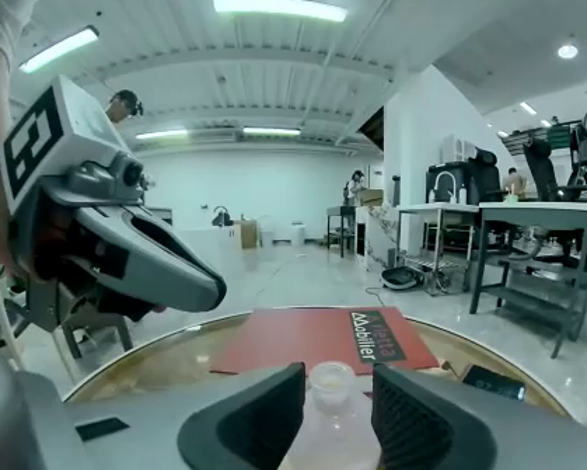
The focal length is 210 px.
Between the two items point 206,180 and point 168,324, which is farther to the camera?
point 206,180

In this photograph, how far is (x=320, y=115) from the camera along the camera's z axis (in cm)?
406.5

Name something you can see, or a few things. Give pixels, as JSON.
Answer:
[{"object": "container", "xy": [329, 435]}]

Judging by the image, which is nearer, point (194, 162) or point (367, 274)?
point (367, 274)

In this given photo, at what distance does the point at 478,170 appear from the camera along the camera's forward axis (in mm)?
1532

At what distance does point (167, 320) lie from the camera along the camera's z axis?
147.2cm

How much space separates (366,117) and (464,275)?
3.389 metres

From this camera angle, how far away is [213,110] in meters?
3.825

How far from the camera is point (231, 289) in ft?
7.098

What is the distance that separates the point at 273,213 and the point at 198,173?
2162 millimetres

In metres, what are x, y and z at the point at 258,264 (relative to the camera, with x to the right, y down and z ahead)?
(-0.534, 0.438, 3.222)

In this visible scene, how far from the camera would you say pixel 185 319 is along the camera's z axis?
4.964 feet

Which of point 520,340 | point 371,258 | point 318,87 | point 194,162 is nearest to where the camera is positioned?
point 520,340

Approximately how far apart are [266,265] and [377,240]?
160.7cm

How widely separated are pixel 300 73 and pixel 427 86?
75.86 inches

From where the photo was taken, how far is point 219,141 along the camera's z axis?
486.5cm

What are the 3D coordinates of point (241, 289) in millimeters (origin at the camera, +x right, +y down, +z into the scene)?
(-533, 540, 2118)

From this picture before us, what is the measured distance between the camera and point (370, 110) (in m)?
3.353
